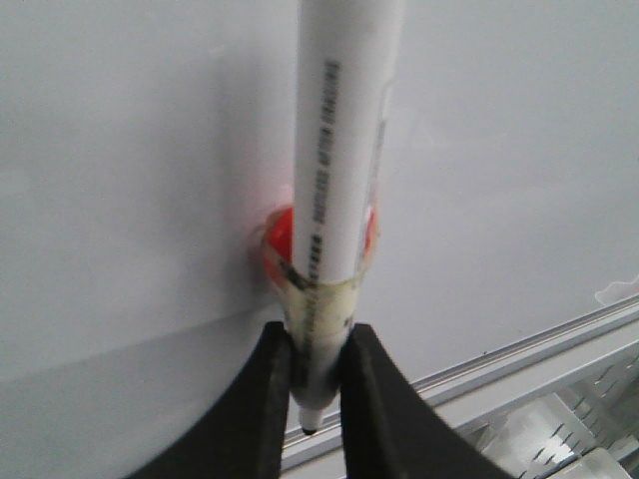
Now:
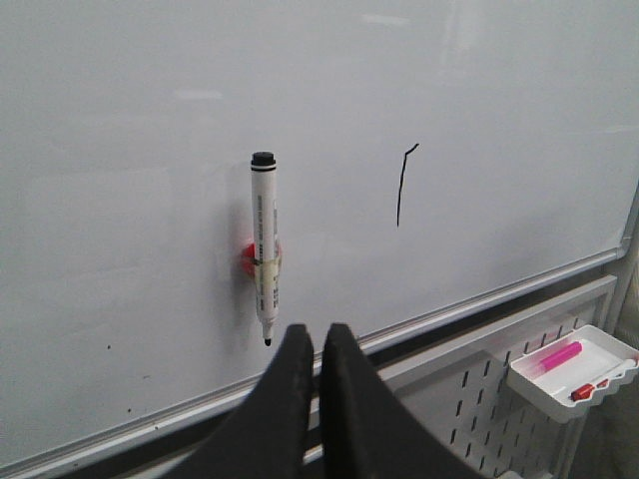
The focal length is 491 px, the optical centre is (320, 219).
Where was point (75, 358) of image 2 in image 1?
out of view
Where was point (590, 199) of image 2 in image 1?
out of view
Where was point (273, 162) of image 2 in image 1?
out of view
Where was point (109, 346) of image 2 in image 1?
out of view
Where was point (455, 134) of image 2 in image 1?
out of view
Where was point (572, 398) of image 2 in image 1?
out of view
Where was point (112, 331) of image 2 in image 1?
out of view
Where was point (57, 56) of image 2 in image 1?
out of view
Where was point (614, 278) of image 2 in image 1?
out of view
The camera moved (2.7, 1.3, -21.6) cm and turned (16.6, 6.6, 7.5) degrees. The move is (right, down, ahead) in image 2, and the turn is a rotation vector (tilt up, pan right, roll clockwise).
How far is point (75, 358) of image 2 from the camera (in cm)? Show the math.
In image 1: out of view, so can't triangulate
Depth ≈ 28.2 cm
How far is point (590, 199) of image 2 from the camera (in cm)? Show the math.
In image 1: out of view, so can't triangulate
Depth ≈ 58.8 cm
